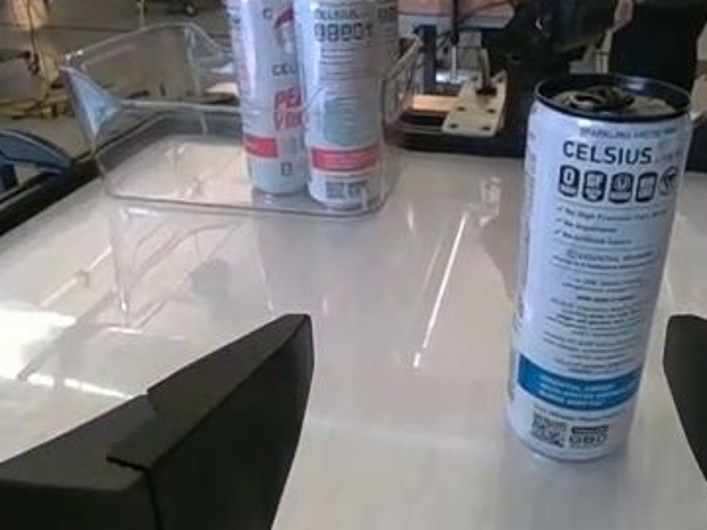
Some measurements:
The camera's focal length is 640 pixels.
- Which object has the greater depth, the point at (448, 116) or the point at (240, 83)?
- the point at (448, 116)
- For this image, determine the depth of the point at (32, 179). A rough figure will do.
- 548 millimetres
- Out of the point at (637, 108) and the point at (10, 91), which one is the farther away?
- the point at (10, 91)
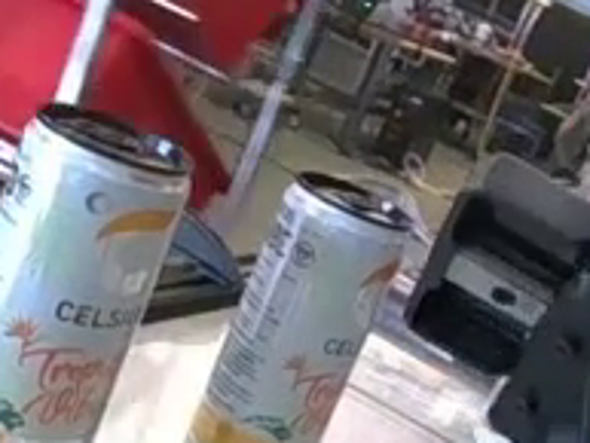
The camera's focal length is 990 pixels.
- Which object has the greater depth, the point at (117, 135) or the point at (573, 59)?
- the point at (573, 59)
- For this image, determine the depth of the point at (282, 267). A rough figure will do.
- 424 millimetres
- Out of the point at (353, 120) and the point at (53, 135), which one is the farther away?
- the point at (353, 120)
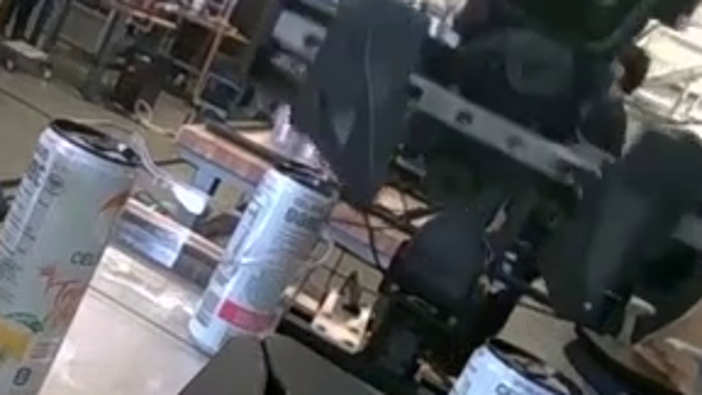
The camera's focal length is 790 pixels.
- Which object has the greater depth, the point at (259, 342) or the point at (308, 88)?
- the point at (308, 88)
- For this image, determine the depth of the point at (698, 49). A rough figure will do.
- 4610 millimetres
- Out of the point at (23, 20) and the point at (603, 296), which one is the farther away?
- the point at (23, 20)
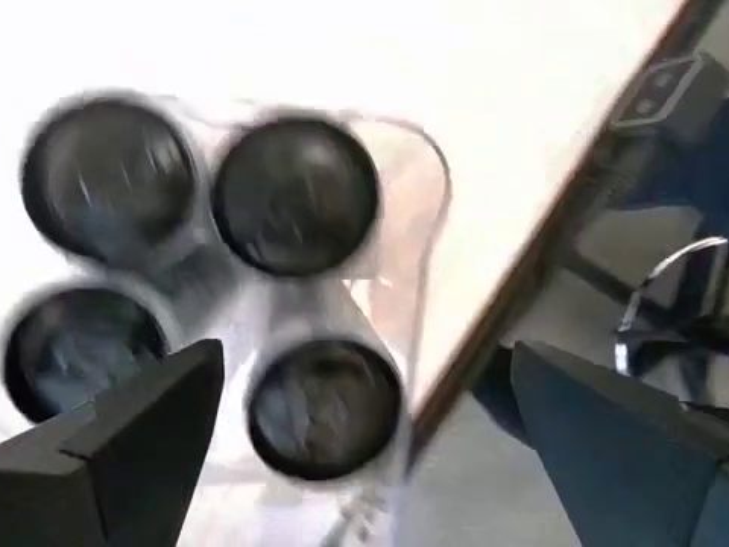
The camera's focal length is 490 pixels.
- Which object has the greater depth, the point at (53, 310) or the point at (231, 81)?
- the point at (231, 81)
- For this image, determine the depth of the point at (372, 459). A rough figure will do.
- 150 millimetres
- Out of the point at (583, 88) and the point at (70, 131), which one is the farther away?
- the point at (583, 88)
